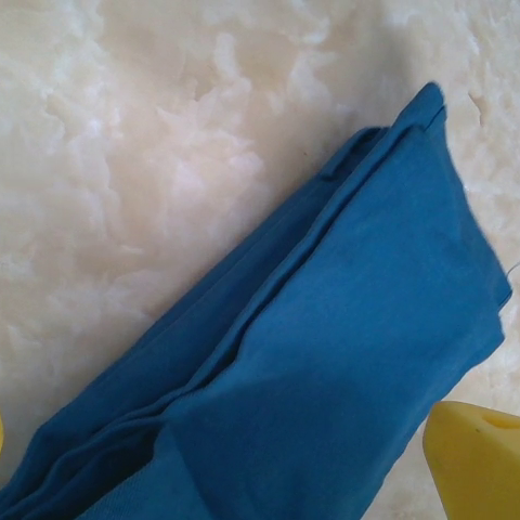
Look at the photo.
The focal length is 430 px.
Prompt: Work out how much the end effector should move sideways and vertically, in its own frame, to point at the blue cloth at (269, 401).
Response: 33 millimeters right, then 110 millimeters down

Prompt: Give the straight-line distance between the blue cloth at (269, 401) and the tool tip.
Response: Roughly 166 millimeters

